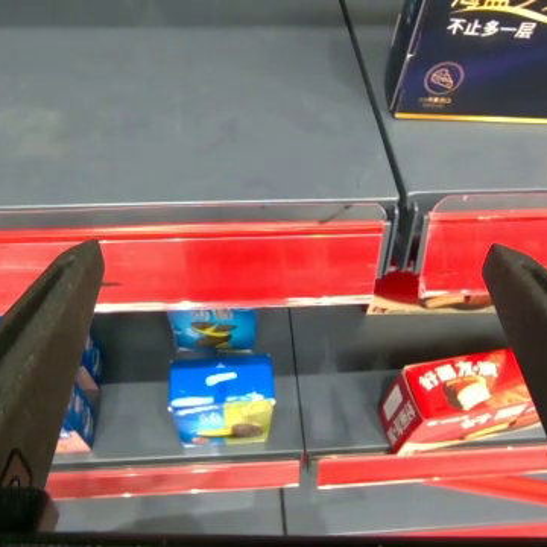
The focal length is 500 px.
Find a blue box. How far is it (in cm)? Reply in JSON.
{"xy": [222, 386], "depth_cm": 46.9}
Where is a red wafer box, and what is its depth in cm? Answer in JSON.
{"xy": [458, 397], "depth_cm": 49.5}
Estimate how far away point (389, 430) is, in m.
0.564
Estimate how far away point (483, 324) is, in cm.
66.5
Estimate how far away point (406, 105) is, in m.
0.238
